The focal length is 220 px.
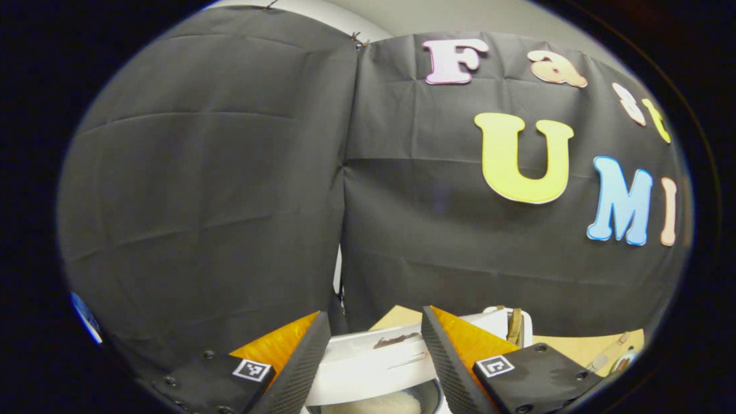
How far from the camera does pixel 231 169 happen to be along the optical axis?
49.8 cm

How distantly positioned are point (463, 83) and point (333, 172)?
58.7cm

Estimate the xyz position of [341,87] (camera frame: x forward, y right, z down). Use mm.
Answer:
(751, -110, -569)

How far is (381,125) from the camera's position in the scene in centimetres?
70.8

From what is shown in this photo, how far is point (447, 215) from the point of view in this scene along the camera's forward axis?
1.968 ft

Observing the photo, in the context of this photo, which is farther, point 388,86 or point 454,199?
point 388,86

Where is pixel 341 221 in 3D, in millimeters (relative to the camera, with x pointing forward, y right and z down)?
(829, -104, 62)

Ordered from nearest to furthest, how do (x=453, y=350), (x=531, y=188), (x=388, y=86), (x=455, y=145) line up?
1. (x=453, y=350)
2. (x=531, y=188)
3. (x=455, y=145)
4. (x=388, y=86)

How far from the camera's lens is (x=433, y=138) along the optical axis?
0.619 metres

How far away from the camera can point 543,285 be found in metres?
0.432

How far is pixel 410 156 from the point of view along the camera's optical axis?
2.151ft

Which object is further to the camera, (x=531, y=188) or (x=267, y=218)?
(x=267, y=218)

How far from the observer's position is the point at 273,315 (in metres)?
0.611

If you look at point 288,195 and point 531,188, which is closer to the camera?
point 531,188

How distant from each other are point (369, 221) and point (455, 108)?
1.733ft

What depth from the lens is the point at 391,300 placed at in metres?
0.730

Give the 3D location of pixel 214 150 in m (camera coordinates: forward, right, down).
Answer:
(0.448, -0.414, -0.182)

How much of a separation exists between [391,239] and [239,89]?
74.4 cm

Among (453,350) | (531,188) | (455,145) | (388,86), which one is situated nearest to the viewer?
(453,350)

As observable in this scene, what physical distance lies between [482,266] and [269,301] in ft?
2.307

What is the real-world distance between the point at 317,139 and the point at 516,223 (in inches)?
27.91

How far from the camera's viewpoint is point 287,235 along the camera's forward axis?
25.95 inches

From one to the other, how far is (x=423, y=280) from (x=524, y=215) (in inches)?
15.59
